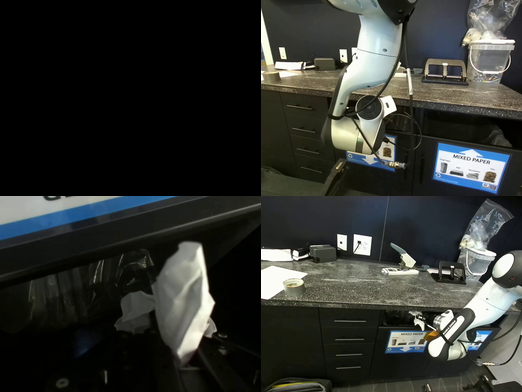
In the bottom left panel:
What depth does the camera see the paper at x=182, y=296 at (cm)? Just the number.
11.2
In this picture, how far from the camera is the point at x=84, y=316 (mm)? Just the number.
518
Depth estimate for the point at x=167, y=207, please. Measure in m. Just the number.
0.149
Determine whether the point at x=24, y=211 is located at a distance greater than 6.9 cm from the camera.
yes
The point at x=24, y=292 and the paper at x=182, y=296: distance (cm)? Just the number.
31.1
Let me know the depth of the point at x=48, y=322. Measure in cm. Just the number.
44.8
